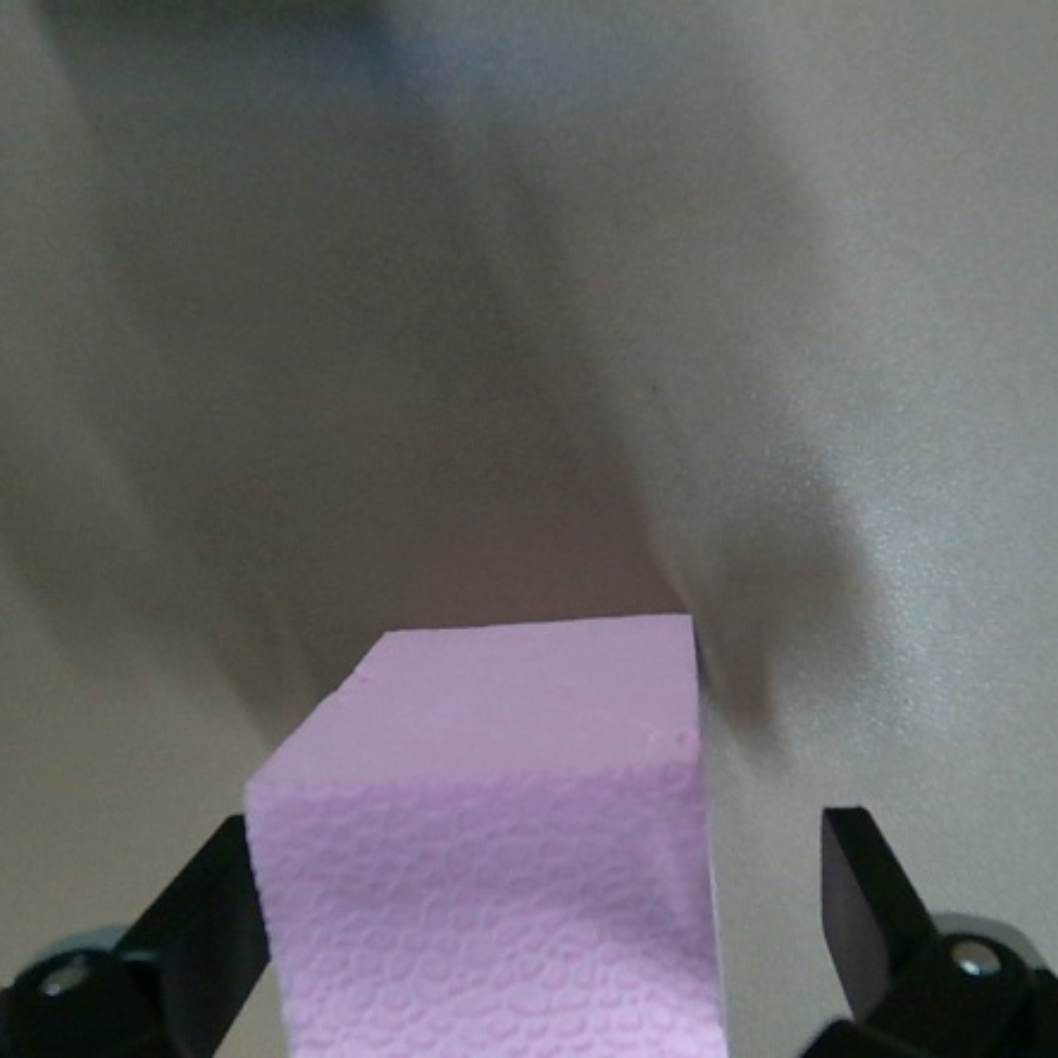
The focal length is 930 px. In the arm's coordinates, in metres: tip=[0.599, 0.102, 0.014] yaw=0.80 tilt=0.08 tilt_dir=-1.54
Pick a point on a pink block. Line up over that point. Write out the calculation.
Pink block: at (501, 844)
Where the gripper would land: (552, 825)
Offset right in the image: about -0.001 m
Offset up in the image: about 0.024 m, ignoring height (the point only appears below the landing spot because of the viewpoint)
Image right, in the arm's axes = (cos(yaw), sin(yaw)) = (cos(0.80), sin(0.80)) = (0.697, 0.717)
Image up, in the arm's axes = (-sin(yaw), cos(yaw)) = (-0.717, 0.697)
Move = offset right * image right + offset up * image up = -0.001 * (0.697, 0.717) + 0.024 * (-0.717, 0.697) = (-0.018, 0.016) m
Target = tip + move = (0.599, 0.102) + (-0.018, 0.016) = (0.581, 0.118) m
Distance to move = sqrt((-0.018)^2 + 0.016^2) = 0.024 m
Lined up to begin with (within 0.02 m)? 0.024 >= 0.02, so no
